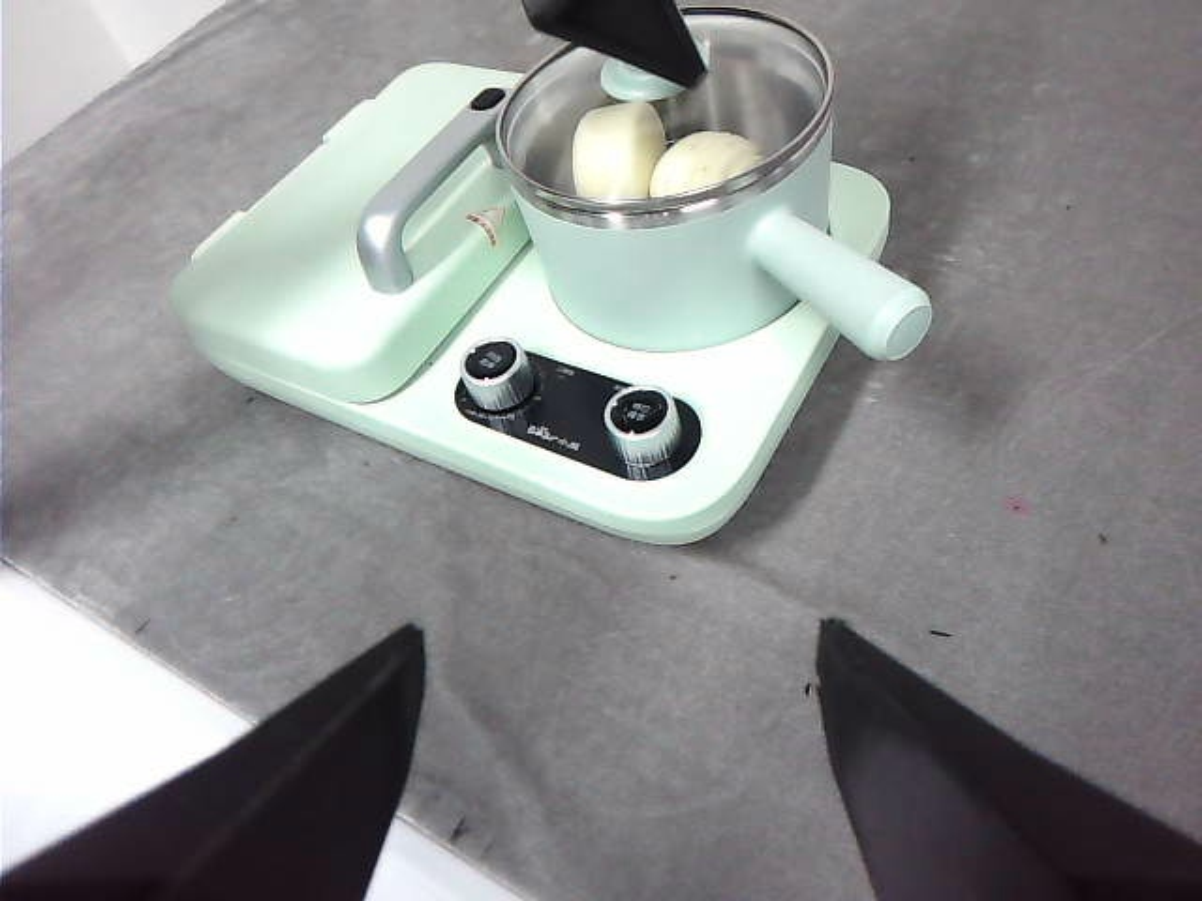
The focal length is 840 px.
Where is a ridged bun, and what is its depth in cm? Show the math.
Pixel: (707, 162)
Endpoints: (650, 185), (747, 139)
Size in pixels = √((747 - 650)² + (185 - 139)²) = 107 px
Physical size ≈ 5.1 cm
Depth = focal length × physical size / size in pixels = 840 × 5.1 / 107 = 40.0 cm
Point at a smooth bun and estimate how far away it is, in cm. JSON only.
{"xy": [616, 151], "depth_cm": 42.2}
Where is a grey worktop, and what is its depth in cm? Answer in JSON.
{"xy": [1054, 564], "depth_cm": 37.5}
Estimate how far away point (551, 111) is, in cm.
43.4
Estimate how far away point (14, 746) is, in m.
0.425
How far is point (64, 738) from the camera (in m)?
0.422
